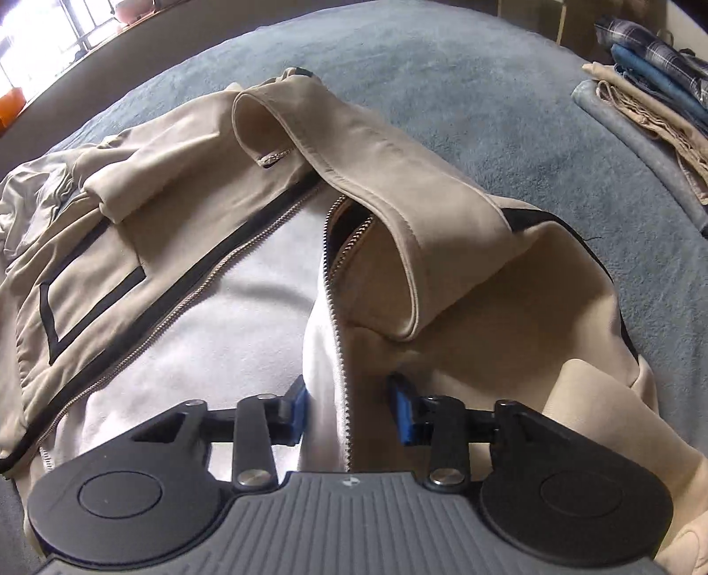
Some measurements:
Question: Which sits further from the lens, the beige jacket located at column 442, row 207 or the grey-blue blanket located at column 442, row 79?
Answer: the grey-blue blanket

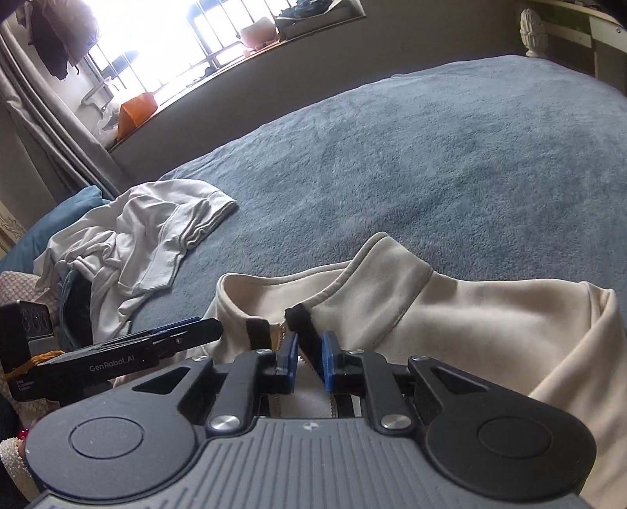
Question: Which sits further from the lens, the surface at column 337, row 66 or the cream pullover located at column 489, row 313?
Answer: the surface at column 337, row 66

